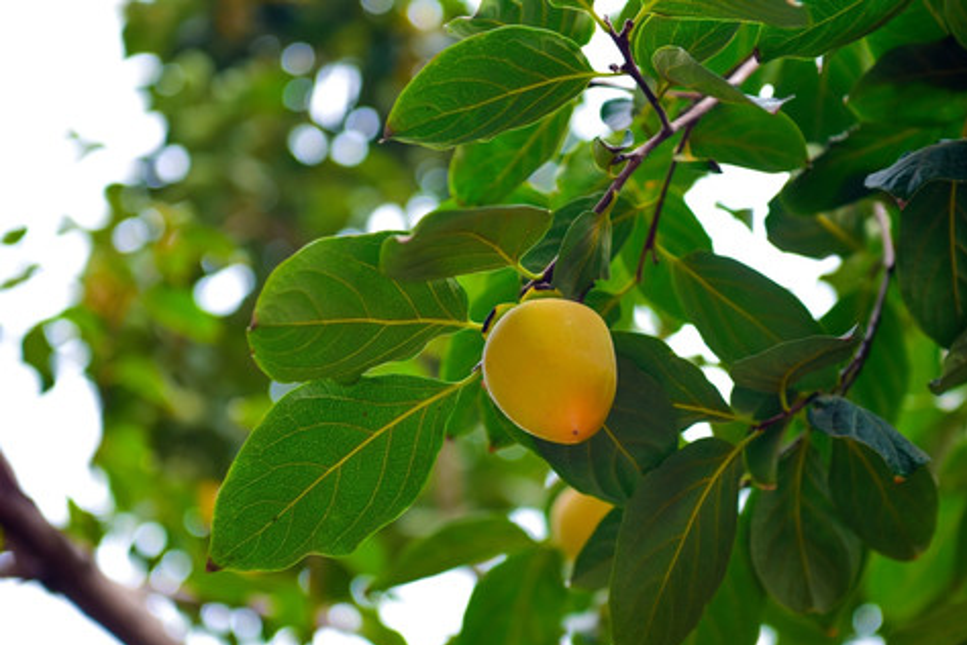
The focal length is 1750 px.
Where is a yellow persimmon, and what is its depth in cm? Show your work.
Position in the image: (551, 368)
Edges: (521, 305), (584, 439)
Size in pixels = √((584 - 521)² + (439 - 305)²) = 148 px
Actual size ≈ 6.1 cm
Distance from the camera = focal length × actual size / size in pixels = 1750 × 6.1 / 148 = 72.1 cm
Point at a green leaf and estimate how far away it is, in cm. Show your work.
Position in the image: (329, 470)
Edges: (211, 552), (464, 384)
Size in pixels = √((464 - 211)² + (552 - 384)²) = 304 px
Actual size ≈ 13.4 cm
Distance from the camera = focal length × actual size / size in pixels = 1750 × 13.4 / 304 = 77.1 cm
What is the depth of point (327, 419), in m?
0.770
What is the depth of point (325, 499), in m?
0.775
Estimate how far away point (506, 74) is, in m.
0.732
